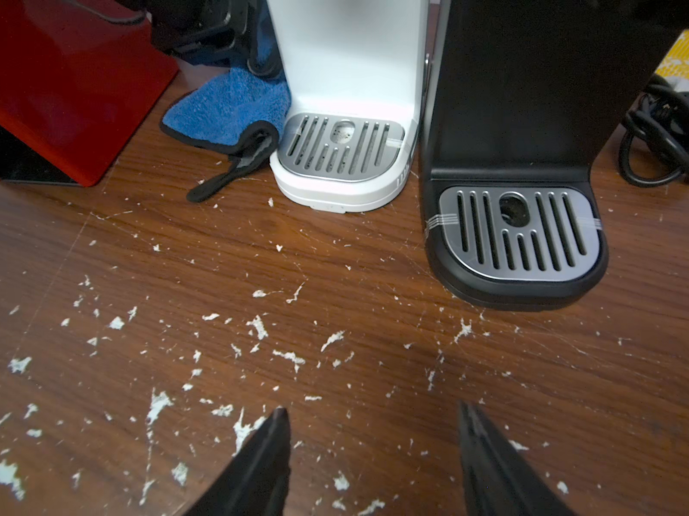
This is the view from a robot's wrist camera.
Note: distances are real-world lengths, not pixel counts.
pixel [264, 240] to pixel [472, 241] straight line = 15.7 cm
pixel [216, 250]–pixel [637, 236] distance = 31.7 cm
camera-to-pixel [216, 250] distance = 23.9 cm
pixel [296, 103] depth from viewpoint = 27.0 cm
